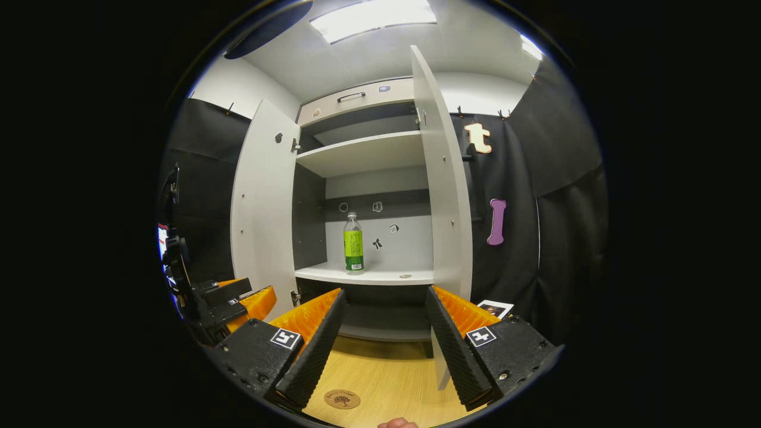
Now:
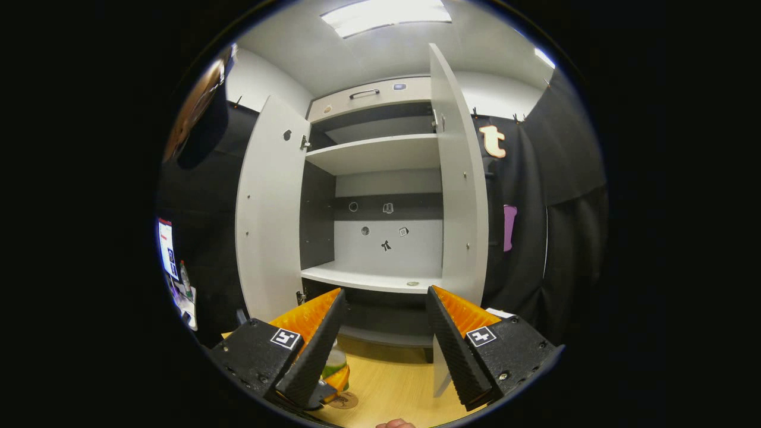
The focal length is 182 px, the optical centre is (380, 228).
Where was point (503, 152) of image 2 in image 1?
[489, 148]
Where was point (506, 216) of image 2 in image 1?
[495, 209]
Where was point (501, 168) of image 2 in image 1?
[488, 163]
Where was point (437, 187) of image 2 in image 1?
[424, 184]
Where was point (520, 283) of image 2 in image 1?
[515, 275]
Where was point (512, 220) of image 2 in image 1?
[502, 214]
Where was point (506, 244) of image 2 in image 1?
[497, 237]
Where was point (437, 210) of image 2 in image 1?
[424, 206]
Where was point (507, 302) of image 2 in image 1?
[504, 293]
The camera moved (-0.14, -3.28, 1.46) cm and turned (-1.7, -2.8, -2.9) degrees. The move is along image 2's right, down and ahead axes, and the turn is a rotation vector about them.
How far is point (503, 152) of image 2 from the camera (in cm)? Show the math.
In image 1: (489, 148)
Lens distortion: too large to triangulate
Depth by eye ≈ 73.6 cm
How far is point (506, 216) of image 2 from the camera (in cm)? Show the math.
In image 1: (495, 209)
Lens distortion: too large to triangulate
Depth by eye ≈ 76.2 cm
